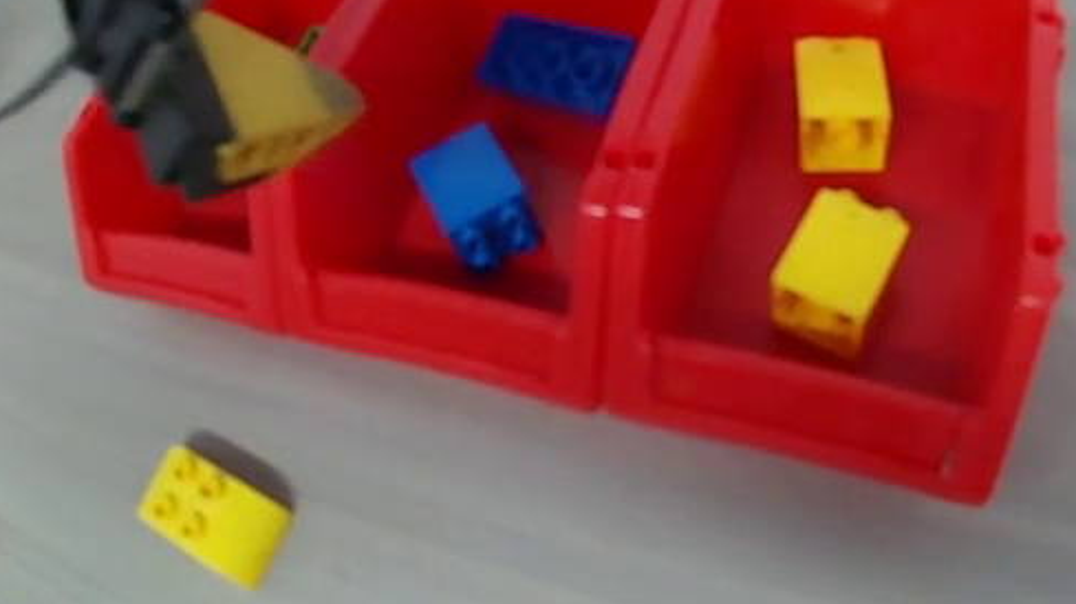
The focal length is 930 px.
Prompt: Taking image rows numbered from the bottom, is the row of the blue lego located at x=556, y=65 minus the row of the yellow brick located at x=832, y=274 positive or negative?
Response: positive

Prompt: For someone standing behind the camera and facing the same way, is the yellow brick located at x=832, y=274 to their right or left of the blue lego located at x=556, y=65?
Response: right

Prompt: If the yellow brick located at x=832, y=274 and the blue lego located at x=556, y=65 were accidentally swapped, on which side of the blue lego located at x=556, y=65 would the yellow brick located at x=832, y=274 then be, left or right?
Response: left

